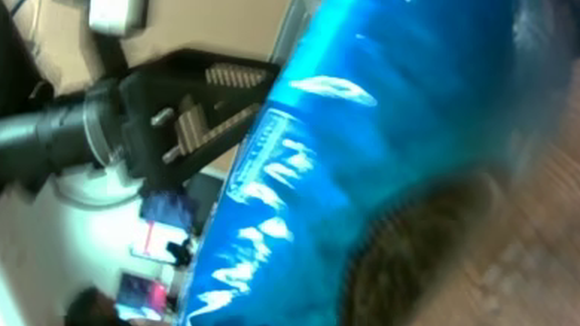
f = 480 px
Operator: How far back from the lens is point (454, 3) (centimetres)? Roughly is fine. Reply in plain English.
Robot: Point (454, 3) lies at roughly 10 cm from the camera.
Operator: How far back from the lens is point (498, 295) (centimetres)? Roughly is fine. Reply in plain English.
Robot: Point (498, 295) lies at roughly 54 cm from the camera.
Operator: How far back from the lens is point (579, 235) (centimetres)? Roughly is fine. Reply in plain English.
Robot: Point (579, 235) lies at roughly 48 cm from the camera.
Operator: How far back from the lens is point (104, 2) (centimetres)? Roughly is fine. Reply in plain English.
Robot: Point (104, 2) lies at roughly 28 cm from the camera.
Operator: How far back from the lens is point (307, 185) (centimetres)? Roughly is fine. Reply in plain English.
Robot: Point (307, 185) lies at roughly 8 cm from the camera.
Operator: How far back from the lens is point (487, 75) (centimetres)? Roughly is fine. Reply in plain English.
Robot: Point (487, 75) lies at roughly 11 cm from the camera.
